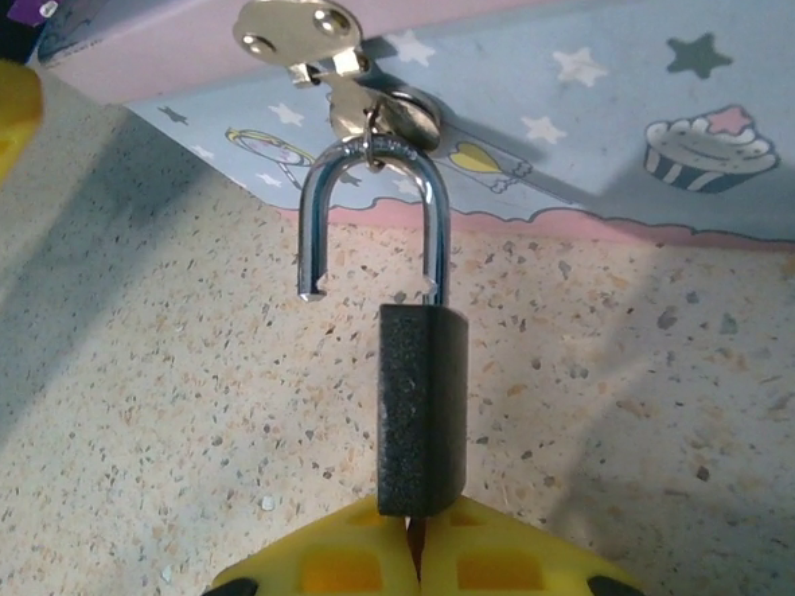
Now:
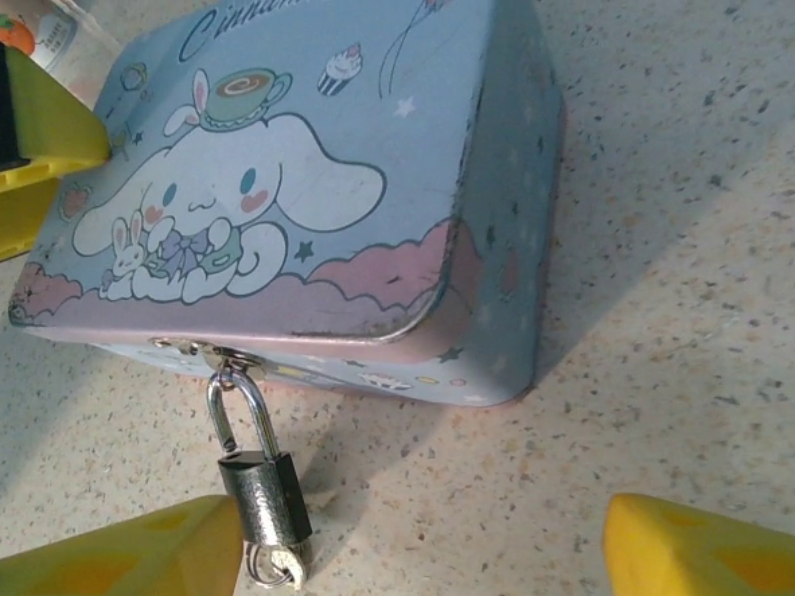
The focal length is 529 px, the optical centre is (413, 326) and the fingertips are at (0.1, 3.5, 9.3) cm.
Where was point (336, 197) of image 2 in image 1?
out of view
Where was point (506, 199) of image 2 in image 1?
out of view
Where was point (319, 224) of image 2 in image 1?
out of view
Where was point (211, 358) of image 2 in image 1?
[352, 95]
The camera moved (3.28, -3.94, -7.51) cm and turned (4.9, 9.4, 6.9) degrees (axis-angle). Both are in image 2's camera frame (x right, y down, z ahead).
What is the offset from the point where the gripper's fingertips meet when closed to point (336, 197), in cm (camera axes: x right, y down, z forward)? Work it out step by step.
In image 1: out of view, so can't triangulate
Depth ≈ 12.7 cm
Right of the camera = (x - centre x) × depth / focal length = (336 - 413) × 12.7 / 529 = -1.8 cm
Down from the camera = (y - centre y) × depth / focal length = (197 - 326) × 12.7 / 529 = -3.1 cm
From the fingertips = (right, down, depth) - fingertips = (-1.8, -3.1, 12.7) - (0.1, 3.5, 9.3) = (-1.9, -6.6, 3.4) cm
Between the fingers? no
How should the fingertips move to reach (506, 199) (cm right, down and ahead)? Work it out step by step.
In image 1: out of view, so can't triangulate
Depth ≈ 13.5 cm
Right of the camera = (x - centre x) × depth / focal length = (506 - 413) × 13.5 / 529 = 2.4 cm
Down from the camera = (y - centre y) × depth / focal length = (199 - 326) × 13.5 / 529 = -3.2 cm
From the fingertips = (right, down, depth) - fingertips = (2.4, -3.2, 13.5) - (0.1, 3.5, 9.3) = (2.3, -6.7, 4.2) cm
Between the fingers? no
